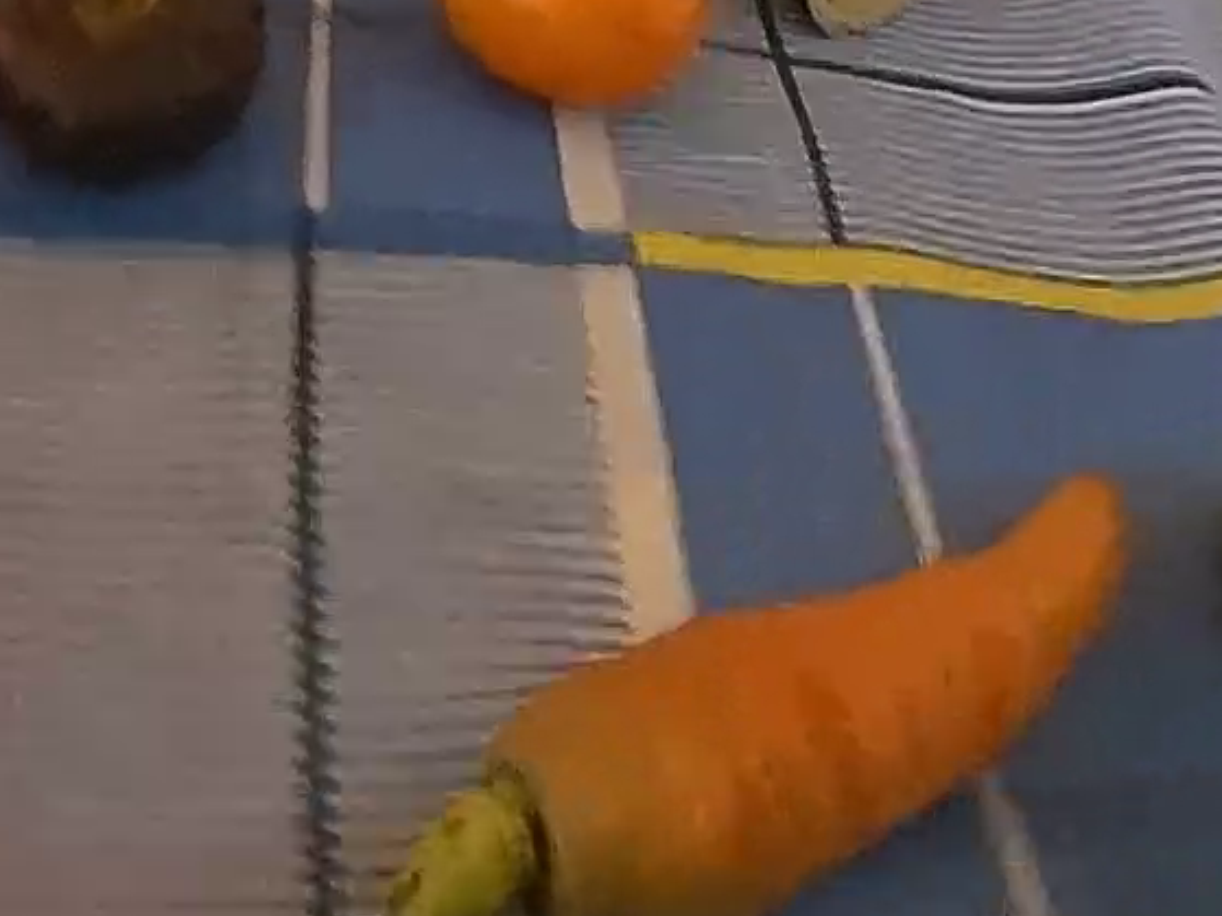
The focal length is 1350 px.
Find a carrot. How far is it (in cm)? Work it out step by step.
Position in the image: (803, 720)
Endpoints: (717, 613), (821, 877)
Size in the image = √((821 - 717)² + (877 - 613)²) = 284 px
True size ≈ 2.8 cm
Distance = focal length · true size / size in the image = 1350 · 2.8 / 284 = 13.3 cm
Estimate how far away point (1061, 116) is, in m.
0.22
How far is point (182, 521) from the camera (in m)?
0.14
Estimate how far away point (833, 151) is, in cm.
20.5
